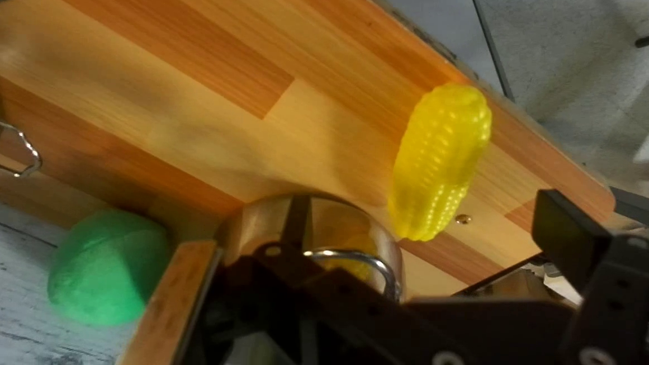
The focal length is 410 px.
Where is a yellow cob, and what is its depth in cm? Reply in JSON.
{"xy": [448, 133], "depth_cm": 14.8}
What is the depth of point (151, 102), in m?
0.194
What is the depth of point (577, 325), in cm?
7.7
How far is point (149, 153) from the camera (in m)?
0.218
